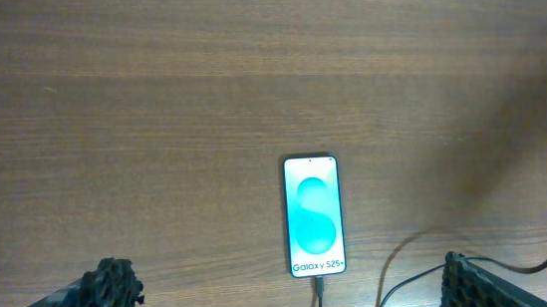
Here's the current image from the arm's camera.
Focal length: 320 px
Let's figure out how wide the phone at <309, 171> is. Give it in metres. -> The real width of the phone at <309, 171> is roughly 0.07 m.
If I'm looking through this camera, how far away is the phone at <309, 171>? Give it in metres. -> Relative to the camera, the phone at <309, 171> sits at a depth of 0.44 m.
